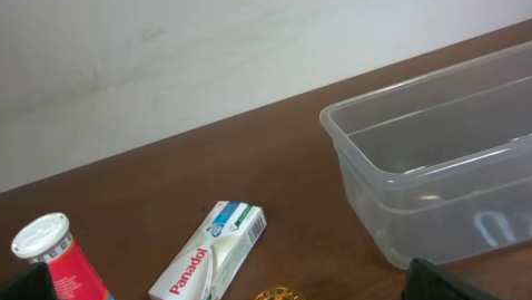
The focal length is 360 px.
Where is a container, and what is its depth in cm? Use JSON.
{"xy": [460, 142], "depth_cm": 35.6}
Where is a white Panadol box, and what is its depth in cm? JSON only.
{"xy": [188, 290], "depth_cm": 28.7}
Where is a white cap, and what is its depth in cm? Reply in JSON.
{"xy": [39, 235], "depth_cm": 20.2}
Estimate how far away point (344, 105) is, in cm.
32.4
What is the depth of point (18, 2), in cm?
50.6
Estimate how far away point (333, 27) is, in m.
0.583
